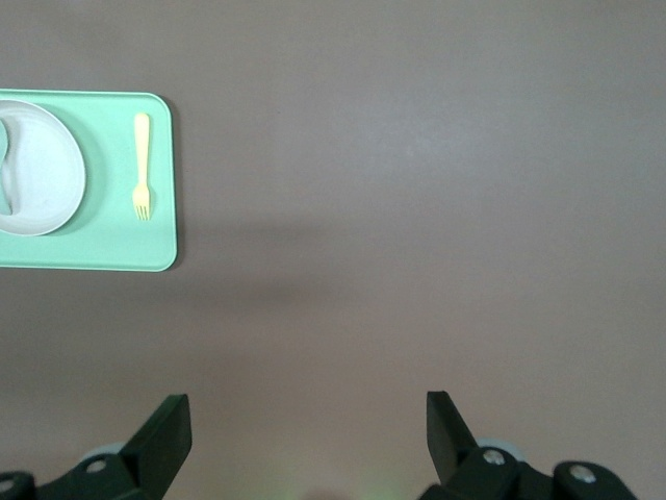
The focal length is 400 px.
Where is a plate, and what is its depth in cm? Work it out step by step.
Position in the image: (42, 172)
Edges: (43, 108), (43, 234)
Apparent span = 234 − 108 = 126 px
Actual span ≈ 18.7 cm
Distance = focal length × actual span / apparent span = 400 × 18.7 / 126 = 59.4 cm
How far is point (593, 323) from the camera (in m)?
0.630
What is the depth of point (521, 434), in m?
0.668
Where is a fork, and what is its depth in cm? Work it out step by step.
Position in the image: (142, 168)
Edges: (141, 113), (141, 220)
Apparent span = 220 − 113 = 107 px
Actual span ≈ 15.8 cm
Distance = focal length × actual span / apparent span = 400 × 15.8 / 107 = 59.1 cm
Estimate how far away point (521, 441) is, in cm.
67.0
